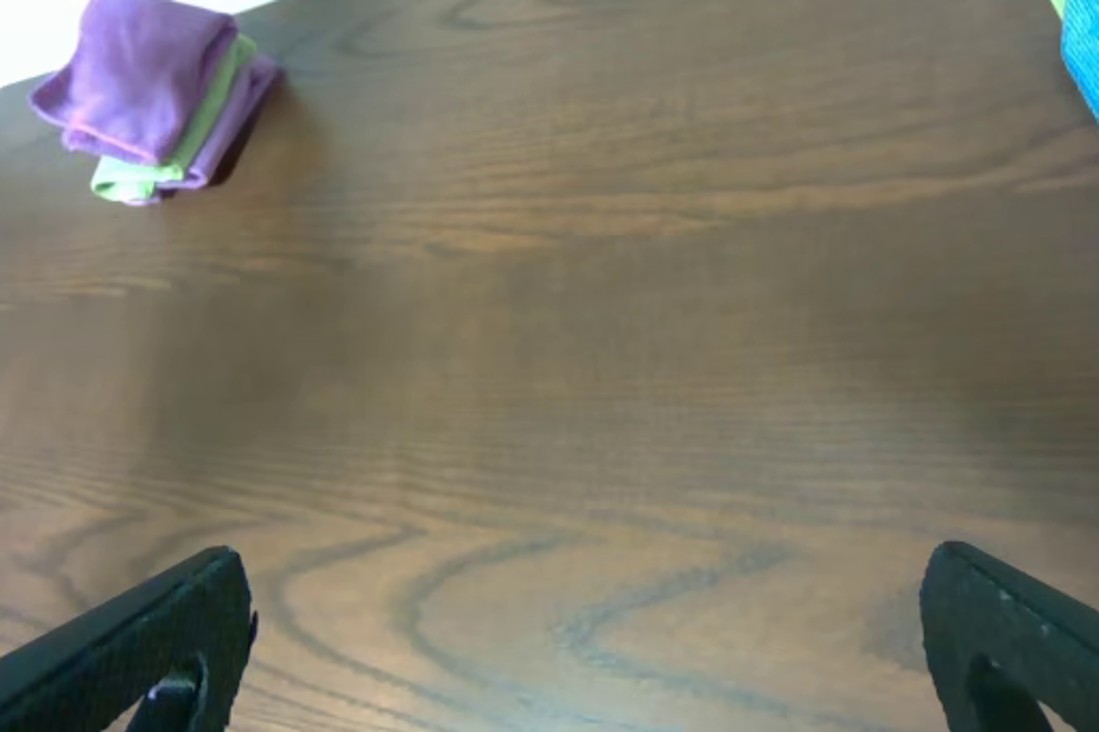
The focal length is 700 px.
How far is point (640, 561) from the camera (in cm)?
32.9
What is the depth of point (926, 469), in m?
0.301
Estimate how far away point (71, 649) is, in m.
0.068
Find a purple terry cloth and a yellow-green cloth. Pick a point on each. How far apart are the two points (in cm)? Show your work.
Purple terry cloth: at (122, 97), depth ≈ 56.4 cm
Yellow-green cloth: at (127, 183), depth ≈ 59.1 cm
Gap across the image ≈ 6.6 cm
Depth gap = 59.1 − 56.4 = 2.7 cm
Straight-line distance = √(gap across the image² + depth gap²) = √(6.6² + 2.7²) = 7.1 cm
